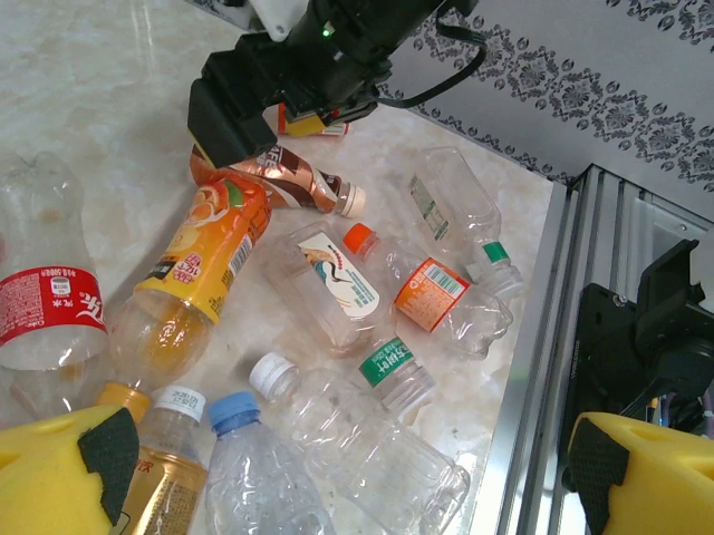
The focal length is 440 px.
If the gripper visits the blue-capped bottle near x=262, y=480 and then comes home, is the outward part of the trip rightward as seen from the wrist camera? no
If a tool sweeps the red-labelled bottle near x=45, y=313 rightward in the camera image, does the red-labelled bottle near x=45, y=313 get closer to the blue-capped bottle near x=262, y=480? yes
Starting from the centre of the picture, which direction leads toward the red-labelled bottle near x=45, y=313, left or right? left
